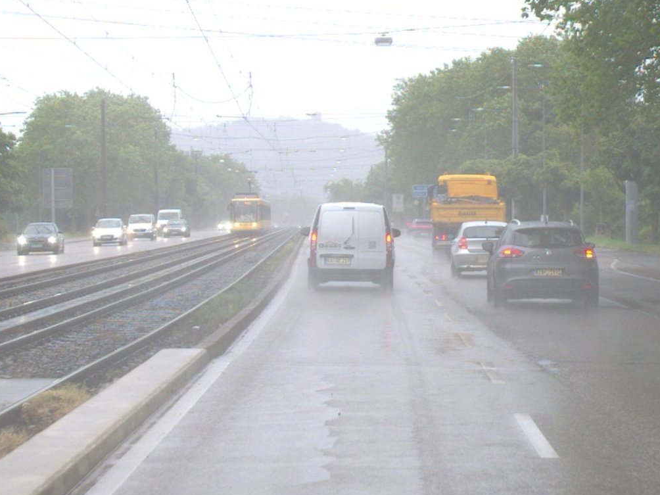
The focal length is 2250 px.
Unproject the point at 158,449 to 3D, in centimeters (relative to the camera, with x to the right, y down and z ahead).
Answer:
(-109, 128, 1436)

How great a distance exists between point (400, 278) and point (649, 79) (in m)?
11.7

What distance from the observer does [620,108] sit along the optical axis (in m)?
52.5

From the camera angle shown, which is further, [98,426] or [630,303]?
[630,303]

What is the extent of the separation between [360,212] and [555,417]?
27535 mm

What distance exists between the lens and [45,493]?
1155cm

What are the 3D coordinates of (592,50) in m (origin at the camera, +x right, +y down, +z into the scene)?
(6.16, -4.58, 52.74)

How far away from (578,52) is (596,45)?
3.29 metres

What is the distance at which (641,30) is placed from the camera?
51732 millimetres

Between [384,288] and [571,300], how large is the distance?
870 cm

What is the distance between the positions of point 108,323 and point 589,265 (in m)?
7.83

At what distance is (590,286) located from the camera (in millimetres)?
35665

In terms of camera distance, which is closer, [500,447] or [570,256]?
[500,447]

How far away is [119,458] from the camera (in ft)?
44.7

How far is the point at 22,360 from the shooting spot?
25589mm

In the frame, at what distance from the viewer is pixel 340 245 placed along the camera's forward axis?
44448mm

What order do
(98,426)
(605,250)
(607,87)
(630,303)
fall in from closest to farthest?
(98,426)
(605,250)
(630,303)
(607,87)

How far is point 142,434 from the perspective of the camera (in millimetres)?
14894

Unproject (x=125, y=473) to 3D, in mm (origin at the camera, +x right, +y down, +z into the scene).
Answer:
(-1202, 1324, 13339)

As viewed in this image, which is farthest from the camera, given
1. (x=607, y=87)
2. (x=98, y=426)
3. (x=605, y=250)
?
(x=607, y=87)

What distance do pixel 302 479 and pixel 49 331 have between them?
61.1 ft

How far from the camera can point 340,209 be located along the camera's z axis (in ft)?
146

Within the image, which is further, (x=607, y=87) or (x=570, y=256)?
(x=607, y=87)
